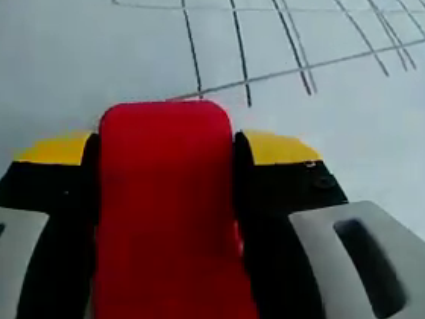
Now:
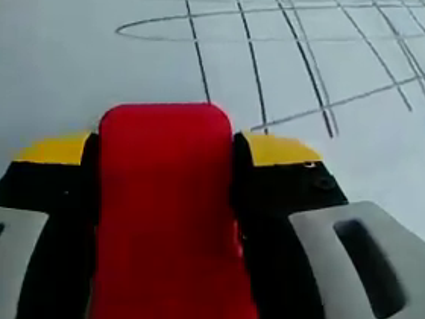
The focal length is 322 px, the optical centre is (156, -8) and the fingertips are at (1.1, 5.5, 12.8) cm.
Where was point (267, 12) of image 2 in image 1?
out of view
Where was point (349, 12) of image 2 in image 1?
out of view
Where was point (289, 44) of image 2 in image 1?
[271, 14]
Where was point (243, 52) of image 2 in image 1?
[227, 19]
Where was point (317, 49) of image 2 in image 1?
[298, 18]
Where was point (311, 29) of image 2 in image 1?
[293, 1]
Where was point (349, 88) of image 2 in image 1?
[327, 53]
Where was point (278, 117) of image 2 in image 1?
[259, 74]
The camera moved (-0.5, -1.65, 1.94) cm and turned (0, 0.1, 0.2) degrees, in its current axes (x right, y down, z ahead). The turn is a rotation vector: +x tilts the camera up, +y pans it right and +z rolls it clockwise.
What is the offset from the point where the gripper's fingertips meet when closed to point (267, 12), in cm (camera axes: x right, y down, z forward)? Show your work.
Match in image 1: out of view, so can't triangulate
Depth by eye ≈ 18.7 cm
Right of the camera ≈ 6.7 cm
Down from the camera ≈ 1.2 cm
Offset = (right, down, depth) - fingertips = (6.7, 1.2, 18.7) - (1.1, 5.5, 12.8) = (5.6, -4.3, 5.9) cm
Between the fingers? no
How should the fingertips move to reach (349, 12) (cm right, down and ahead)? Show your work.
Match in image 1: out of view, so can't triangulate
Depth by eye ≈ 18.5 cm
Right of the camera ≈ 12.7 cm
Down from the camera ≈ 1.3 cm
Offset = (right, down, depth) - fingertips = (12.7, 1.3, 18.5) - (1.1, 5.5, 12.8) = (11.6, -4.2, 5.7) cm
Between the fingers? no
